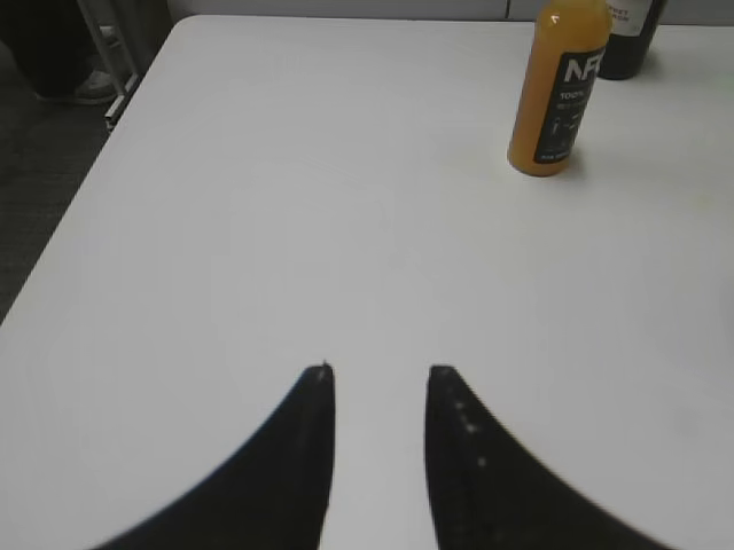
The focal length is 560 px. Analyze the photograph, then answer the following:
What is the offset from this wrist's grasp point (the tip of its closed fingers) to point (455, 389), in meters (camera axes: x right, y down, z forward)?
(0.014, -0.008, -0.014)

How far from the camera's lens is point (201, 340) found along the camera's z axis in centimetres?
40.4

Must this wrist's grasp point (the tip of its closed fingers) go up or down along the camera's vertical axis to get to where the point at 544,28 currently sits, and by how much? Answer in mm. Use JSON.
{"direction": "up", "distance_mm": 205}

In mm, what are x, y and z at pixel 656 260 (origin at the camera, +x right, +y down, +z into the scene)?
(219, 1, 435)

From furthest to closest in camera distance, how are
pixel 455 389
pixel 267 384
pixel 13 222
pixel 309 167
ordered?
pixel 13 222 > pixel 309 167 > pixel 267 384 > pixel 455 389

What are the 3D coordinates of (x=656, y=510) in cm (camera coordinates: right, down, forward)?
(16.0, 14.1, 31.7)

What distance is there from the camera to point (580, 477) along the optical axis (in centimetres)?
33.1

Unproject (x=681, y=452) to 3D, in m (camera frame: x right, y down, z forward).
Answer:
(0.185, 0.115, 0.338)

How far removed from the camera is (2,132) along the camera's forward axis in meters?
1.947

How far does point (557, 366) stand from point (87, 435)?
308 mm

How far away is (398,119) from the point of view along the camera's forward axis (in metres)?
0.571

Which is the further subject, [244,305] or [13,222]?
[13,222]

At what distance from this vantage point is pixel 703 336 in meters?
0.389

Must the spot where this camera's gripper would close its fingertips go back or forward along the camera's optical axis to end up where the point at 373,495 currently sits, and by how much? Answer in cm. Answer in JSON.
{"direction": "forward", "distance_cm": 20.9}

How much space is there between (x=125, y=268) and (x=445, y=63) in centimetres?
40.5

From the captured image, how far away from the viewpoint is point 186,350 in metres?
0.400

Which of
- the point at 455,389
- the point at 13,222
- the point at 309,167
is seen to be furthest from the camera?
the point at 13,222

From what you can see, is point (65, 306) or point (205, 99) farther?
point (205, 99)

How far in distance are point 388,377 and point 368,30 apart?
0.479 metres

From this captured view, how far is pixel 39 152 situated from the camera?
1857 mm

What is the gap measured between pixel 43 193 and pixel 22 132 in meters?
0.375

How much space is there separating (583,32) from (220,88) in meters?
0.385

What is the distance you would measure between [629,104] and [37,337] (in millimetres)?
567

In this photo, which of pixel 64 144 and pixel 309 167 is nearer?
pixel 309 167

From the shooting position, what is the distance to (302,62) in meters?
0.652

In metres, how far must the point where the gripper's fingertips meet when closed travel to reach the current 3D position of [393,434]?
0.245

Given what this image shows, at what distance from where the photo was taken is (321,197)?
49.9 cm
